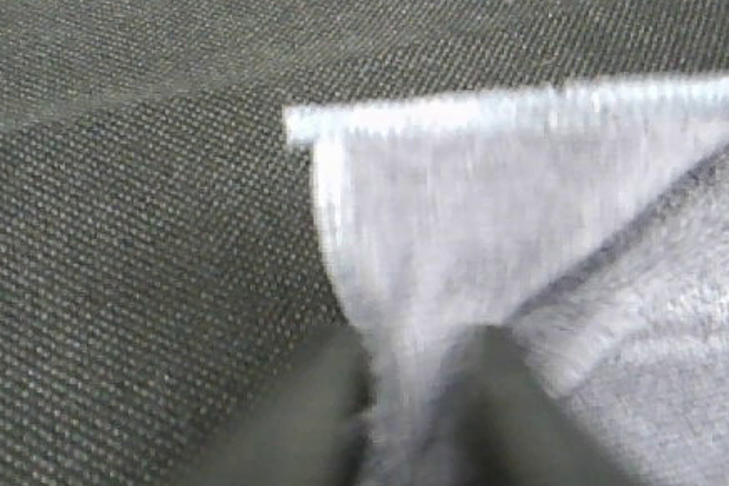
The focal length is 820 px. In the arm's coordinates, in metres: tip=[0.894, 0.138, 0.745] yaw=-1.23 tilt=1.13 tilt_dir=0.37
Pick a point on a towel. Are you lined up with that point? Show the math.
Towel: pixel (548, 189)
Spot straight below the gripper: (409, 385)
Gap right in the picture ≈ 0.024 m
Gap up in the picture ≈ 0.035 m
Picture right, in the arm's axes = (cos(yaw), sin(yaw)) = (cos(-1.23), sin(-1.23)) = (0.334, -0.942)
Picture up, in the arm's axes = (-sin(yaw), cos(yaw)) = (0.942, 0.334)
Move = gap right * picture right + gap up * picture up = 0.024 * (0.334, -0.942) + 0.035 * (0.942, 0.334) = (0.041, -0.011) m
New position = tip + move = (0.894, 0.138) + (0.041, -0.011) = (0.935, 0.127) m
Distance to move = sqrt(0.041^2 + (-0.011)^2) = 0.042 m
Lined up (within 0.02 m)? 0.042 >= 0.02, so no
